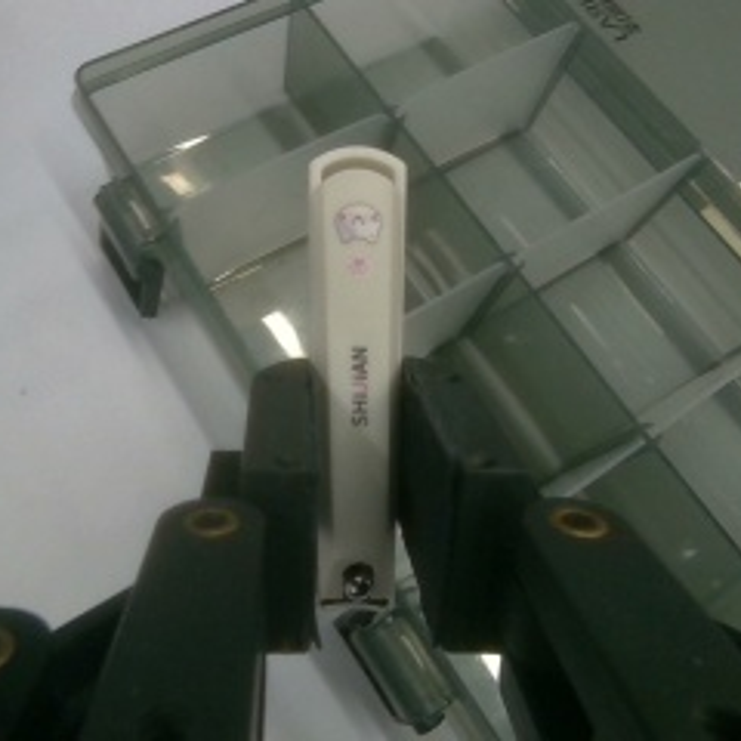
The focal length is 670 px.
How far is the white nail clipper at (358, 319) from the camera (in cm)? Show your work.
Real size ≈ 6.2 cm
Edge pixels: (358, 149), (358, 600)
Size in pixels = 600 − 149 = 451 px
Distance from the camera = focal length × real size / size in pixels = 670 × 6.2 / 451 = 9.2 cm
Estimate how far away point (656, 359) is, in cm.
19.4
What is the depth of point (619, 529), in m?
0.067
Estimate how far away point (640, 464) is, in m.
0.147
